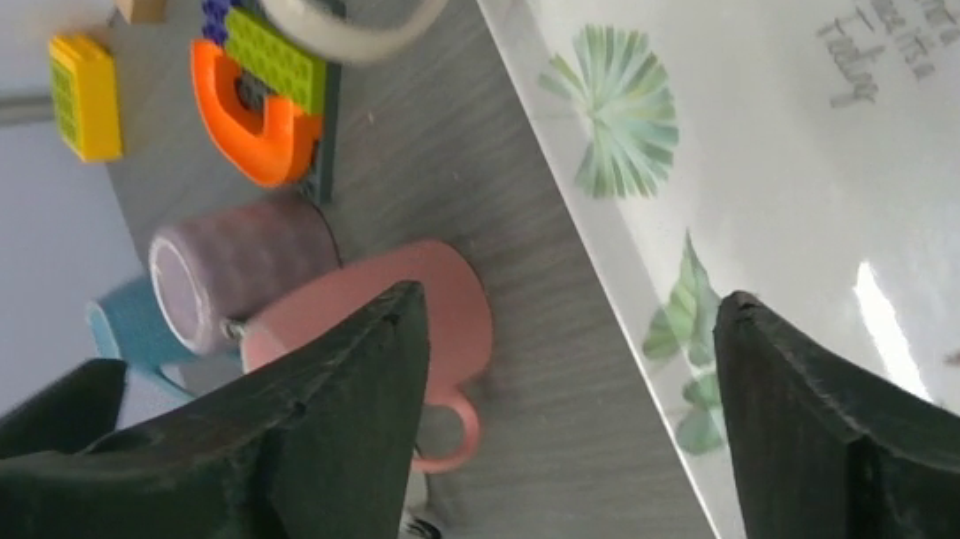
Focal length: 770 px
| remaining end effector advance to the handle located at <352, 45> | 0.102m |
| lateral gap from the gripper to the pink mug located at <425, 262> | 0.079m left |
| the pink mug located at <425, 262> forward separation from the jaw tips along the approach axis | 0.152m |
